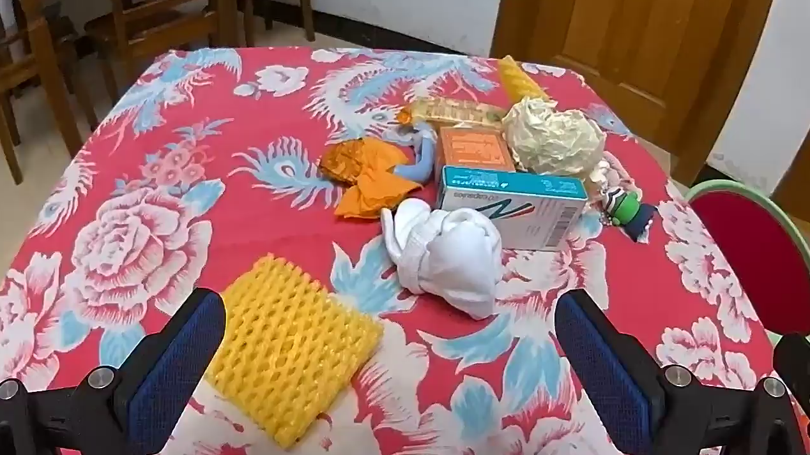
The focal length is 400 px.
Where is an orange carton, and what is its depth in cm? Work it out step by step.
Pixel: (460, 146)
Edge pixels: (438, 148), (508, 149)
Span in the image = √((508 - 438)² + (149 - 148)²) = 70 px
Actual span ≈ 4.7 cm
Distance = focal length × actual span / span in the image = 400 × 4.7 / 70 = 26.9 cm
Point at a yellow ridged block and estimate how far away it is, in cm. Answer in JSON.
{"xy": [290, 350], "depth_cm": 16.9}
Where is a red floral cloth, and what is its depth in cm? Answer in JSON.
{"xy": [464, 451], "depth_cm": 14.8}
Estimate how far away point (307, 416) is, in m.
0.144
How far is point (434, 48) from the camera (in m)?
1.678
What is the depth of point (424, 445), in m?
0.150
